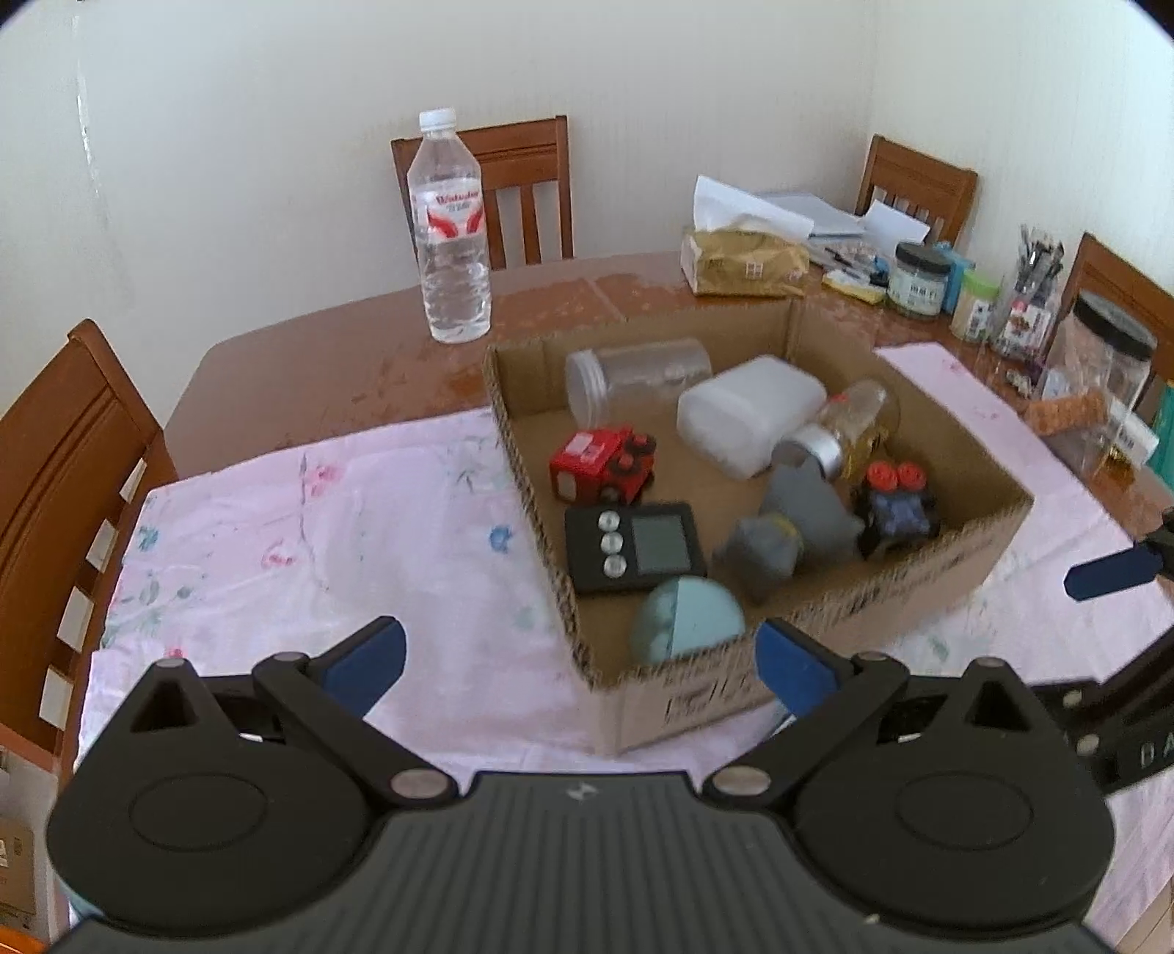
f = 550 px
<question>In which direction, left or right, would the grey toy near (805, 525) travel across the frame if it were brought toward the middle?</question>
<answer>Left</answer>
<question>Suppose someone exchanges the positions of the black timer and the grey toy near (805, 525); where would the grey toy near (805, 525) sit relative to the black timer in the photo, left or right?</question>
<answer>Left</answer>
